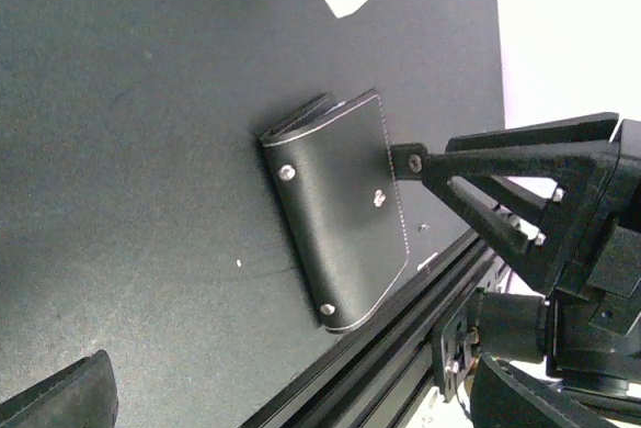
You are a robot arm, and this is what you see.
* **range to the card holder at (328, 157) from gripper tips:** 11.8 centimeters.
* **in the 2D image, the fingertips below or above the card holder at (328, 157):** Below.
